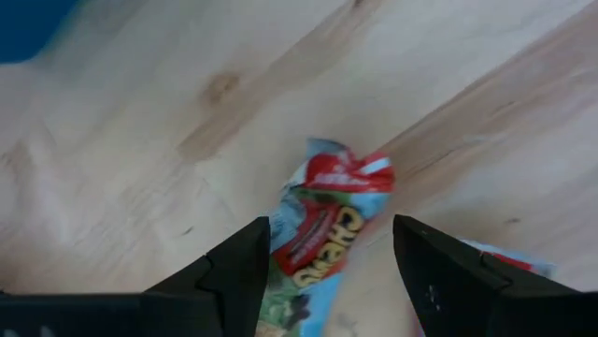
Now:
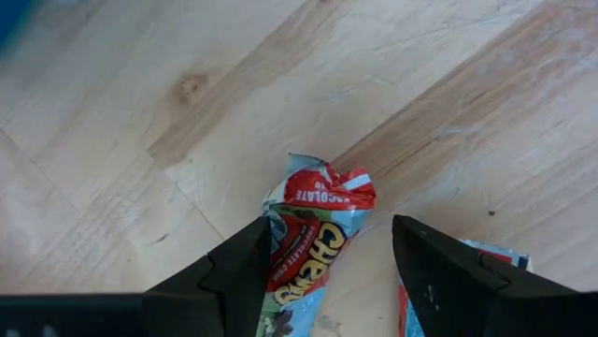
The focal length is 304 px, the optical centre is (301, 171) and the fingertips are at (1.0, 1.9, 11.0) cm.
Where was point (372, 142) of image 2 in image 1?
[396, 147]
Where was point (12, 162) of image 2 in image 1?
[49, 154]
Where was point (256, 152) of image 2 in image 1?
[284, 150]
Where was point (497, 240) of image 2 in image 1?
[520, 247]
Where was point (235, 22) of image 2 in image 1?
[270, 25]
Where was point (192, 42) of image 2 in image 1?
[226, 44]
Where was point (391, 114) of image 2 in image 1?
[417, 120]
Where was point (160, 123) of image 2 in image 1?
[190, 121]
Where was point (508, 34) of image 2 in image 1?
[540, 44]
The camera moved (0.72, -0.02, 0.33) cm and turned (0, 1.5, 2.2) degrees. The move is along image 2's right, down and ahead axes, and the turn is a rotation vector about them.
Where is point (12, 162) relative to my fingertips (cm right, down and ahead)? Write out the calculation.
Match in image 1: (49, 154)
Lens distortion: small
Corrected for the turn = (49, 154) rotated by (0, -1.5, -2.2) degrees = (35, 164)
Disparity in x = 35 - 12 = 23 px
Pixels from centre = 35 - 301 = -266 px
Depth = (focal length * move right - pixels from centre * move ahead) / disparity = (304 * 0.72 - (-266) * 0.33) / 23 = (218.88 - (-87.78)) / 23 = 306.66 / 23 = 13.3 cm
Right of the camera ≈ -12.8 cm
Down from the camera ≈ -0.4 cm
From the fingertips = (right, down, depth) - fingertips = (-12.8, -0.4, 13.3) - (1.0, 1.9, 11.0) = (-13.8, -2.3, 2.3) cm
Between the fingers? no
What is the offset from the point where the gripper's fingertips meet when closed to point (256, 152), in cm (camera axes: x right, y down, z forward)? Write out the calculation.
Match in image 1: (284, 150)
Lens distortion: small
Corrected for the turn = (284, 150) rotated by (0, -1.5, -2.2) degrees = (275, 151)
Disparity in x = 275 - 256 = 19 px
Pixels from centre = 275 - 301 = -26 px
Depth = (focal length * move right - pixels from centre * move ahead) / disparity = (304 * 0.72 - (-26) * 0.33) / 19 = (218.88 - (-8.58)) / 19 = 227.46 / 19 = 12.0 cm
Right of the camera = (x - centre x) * depth / focal length = (256 - 301) * 12.0 / 304 = -1.8 cm
Down from the camera = (y - centre y) * depth / focal length = (152 - 171) * 12.0 / 304 = -0.8 cm
From the fingertips = (right, down, depth) - fingertips = (-1.8, -0.8, 12.0) - (1.0, 1.9, 11.0) = (-2.8, -2.7, 1.0) cm
Between the fingers? no
